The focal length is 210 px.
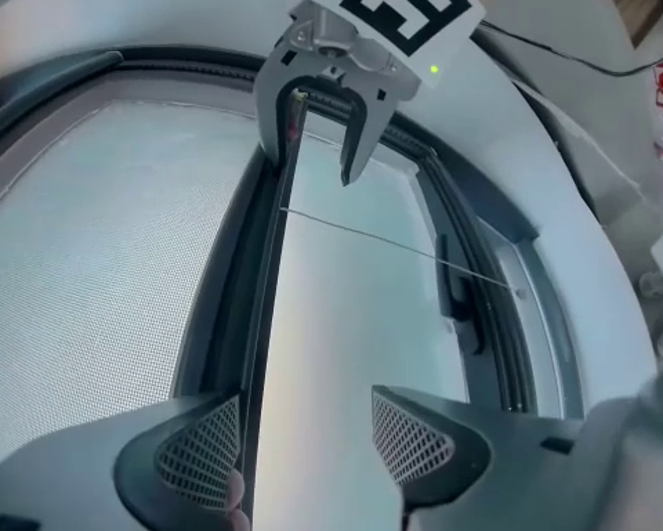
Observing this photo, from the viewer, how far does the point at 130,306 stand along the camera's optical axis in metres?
0.131

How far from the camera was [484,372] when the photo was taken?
0.218 m

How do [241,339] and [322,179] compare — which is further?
[322,179]

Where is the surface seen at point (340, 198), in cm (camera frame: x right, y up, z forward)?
(1.5, 10.7, 33.2)

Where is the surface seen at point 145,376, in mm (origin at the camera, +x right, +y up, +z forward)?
(-143, -83, 110)

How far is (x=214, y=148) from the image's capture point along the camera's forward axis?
11.19 inches

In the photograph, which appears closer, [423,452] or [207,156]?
[423,452]

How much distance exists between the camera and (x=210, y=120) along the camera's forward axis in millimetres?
326

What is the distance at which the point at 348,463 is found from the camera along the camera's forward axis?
0.137 m

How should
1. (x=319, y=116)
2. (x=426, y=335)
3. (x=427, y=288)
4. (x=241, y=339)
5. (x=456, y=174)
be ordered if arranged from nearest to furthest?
(x=241, y=339) < (x=426, y=335) < (x=427, y=288) < (x=319, y=116) < (x=456, y=174)

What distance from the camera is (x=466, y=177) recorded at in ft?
1.835

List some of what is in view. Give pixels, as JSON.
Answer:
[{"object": "bar", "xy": [274, 286]}]

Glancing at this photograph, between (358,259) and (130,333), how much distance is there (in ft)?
0.850

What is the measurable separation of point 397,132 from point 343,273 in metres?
0.383

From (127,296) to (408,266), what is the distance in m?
0.345

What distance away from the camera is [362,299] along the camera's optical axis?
240mm

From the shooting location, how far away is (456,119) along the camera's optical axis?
1.480 ft

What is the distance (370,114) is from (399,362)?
0.799 ft
